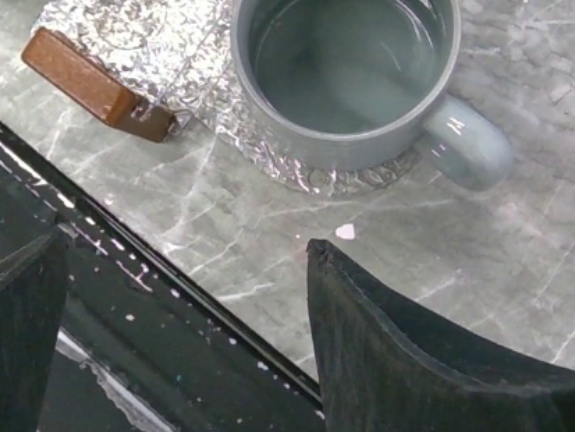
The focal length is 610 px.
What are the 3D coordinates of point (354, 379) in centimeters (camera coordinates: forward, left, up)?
(10.2, -1.0, -2.6)

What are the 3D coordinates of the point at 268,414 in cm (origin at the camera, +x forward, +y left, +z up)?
(33.1, 1.2, -10.5)

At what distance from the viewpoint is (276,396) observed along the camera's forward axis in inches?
13.02

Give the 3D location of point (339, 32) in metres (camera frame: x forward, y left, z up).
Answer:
(0.311, -0.026, 0.094)

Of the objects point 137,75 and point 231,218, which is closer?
point 137,75

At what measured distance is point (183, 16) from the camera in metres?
0.267

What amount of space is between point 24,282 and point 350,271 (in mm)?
63

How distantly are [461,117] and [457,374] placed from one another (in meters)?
0.186

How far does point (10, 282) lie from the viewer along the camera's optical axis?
10.4cm

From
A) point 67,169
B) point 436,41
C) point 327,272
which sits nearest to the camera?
point 327,272

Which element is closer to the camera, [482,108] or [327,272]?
[327,272]

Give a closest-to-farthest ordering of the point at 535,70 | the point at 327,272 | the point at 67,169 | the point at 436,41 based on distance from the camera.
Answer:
the point at 327,272 → the point at 436,41 → the point at 535,70 → the point at 67,169

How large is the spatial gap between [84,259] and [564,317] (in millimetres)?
253

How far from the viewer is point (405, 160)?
32.4 cm

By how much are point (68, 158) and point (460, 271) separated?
223 millimetres

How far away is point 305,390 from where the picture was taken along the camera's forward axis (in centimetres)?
33.0

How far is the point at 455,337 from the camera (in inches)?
3.54

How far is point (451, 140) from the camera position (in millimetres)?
244

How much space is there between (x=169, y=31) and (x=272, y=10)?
5.3cm

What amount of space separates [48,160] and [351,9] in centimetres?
19.1

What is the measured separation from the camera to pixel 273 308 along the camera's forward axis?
0.331 m

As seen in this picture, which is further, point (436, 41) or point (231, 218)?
point (231, 218)

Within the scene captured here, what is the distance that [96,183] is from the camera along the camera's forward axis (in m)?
0.339
